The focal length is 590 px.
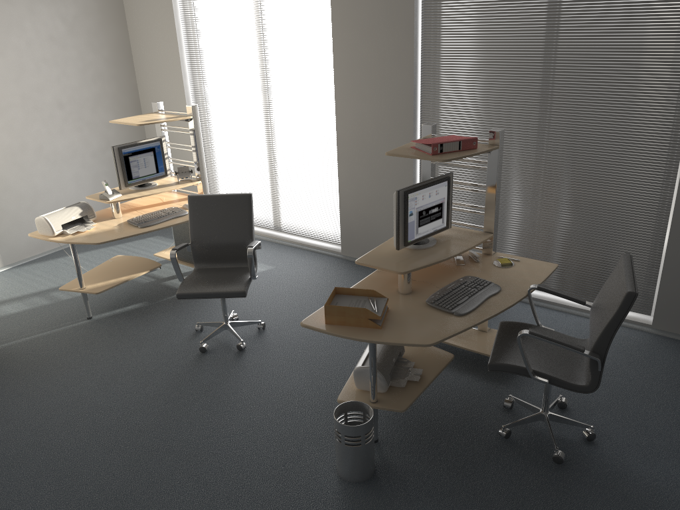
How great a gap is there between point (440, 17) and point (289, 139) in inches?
76.0

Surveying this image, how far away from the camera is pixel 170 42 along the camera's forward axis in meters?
6.25

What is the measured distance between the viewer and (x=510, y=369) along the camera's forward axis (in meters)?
3.09

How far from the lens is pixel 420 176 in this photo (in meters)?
5.13

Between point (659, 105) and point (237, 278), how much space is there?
3091mm

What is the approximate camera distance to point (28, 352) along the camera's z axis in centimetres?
445

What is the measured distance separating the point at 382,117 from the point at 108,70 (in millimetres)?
3330

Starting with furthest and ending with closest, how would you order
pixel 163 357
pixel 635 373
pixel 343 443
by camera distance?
pixel 163 357
pixel 635 373
pixel 343 443

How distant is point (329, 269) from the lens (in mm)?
5614

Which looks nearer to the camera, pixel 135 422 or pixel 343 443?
pixel 343 443

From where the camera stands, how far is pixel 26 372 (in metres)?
4.20

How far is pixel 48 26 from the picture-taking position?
584 cm

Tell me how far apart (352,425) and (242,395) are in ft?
3.70

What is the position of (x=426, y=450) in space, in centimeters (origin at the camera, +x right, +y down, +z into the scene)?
(49, 110, 330)

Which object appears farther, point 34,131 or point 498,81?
point 34,131

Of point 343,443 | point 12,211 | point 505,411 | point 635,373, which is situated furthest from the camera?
point 12,211

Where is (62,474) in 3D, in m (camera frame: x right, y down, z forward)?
(-1.53, 1.21, 3.24)

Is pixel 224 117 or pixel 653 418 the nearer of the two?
pixel 653 418

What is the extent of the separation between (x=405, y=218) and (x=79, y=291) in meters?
2.83

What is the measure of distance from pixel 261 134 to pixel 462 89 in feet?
7.79

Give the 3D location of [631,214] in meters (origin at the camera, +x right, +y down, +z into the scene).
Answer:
(2.09, -0.29, 4.23)

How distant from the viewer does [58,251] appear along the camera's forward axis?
20.8 feet

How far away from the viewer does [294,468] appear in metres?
3.21
